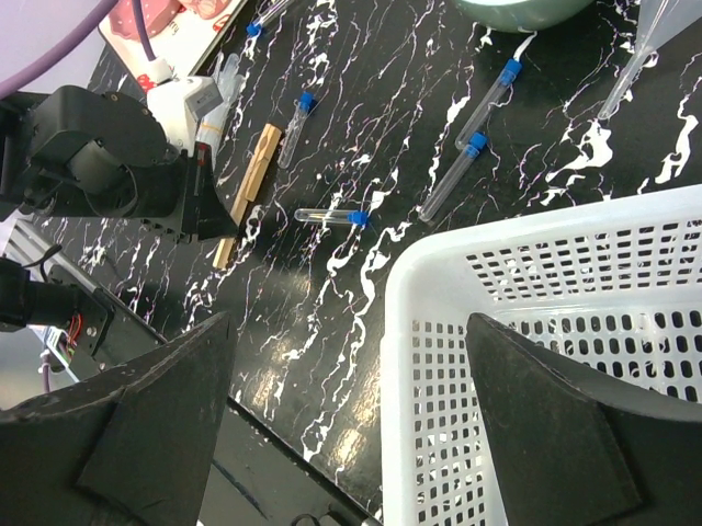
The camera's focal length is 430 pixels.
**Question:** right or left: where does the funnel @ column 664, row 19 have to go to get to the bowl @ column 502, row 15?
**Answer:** left

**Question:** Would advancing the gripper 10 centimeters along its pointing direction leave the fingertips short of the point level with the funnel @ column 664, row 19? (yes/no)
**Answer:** yes

